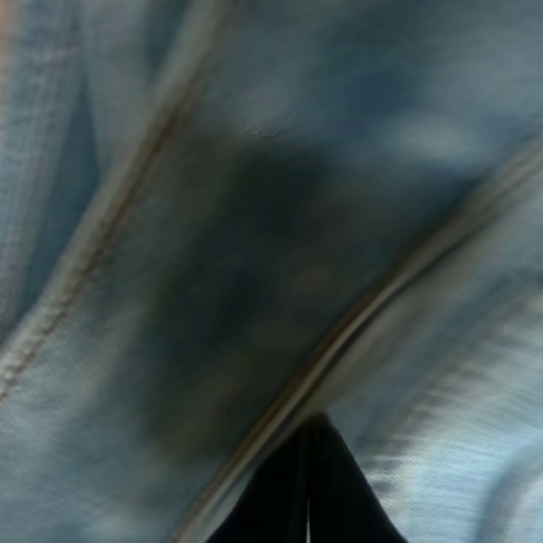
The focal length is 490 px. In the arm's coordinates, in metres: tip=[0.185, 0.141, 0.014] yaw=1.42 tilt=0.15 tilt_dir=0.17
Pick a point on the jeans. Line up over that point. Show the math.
Jeans: at (409, 216)
Spot straight below the gripper: (304, 369)
Offset right in the image ~ 0.021 m
Offset up in the image ~ 0.037 m
Image right, in the arm's axes = (cos(yaw), sin(yaw)) = (cos(1.42), sin(1.42)) = (0.150, 0.989)
Image up, in the arm's axes = (-sin(yaw), cos(yaw)) = (-0.989, 0.150)
Move = offset right * image right + offset up * image up = 0.021 * (0.150, 0.989) + 0.037 * (-0.989, 0.150) = (-0.033, 0.026) m
Goal = tip + move = (0.185, 0.141) + (-0.033, 0.026) = (0.152, 0.167) m
Length of the move = sqrt((-0.033)**2 + 0.026**2) = 0.042 m
Lined up already (within 0.02 m)? 0.042 >= 0.02, so no
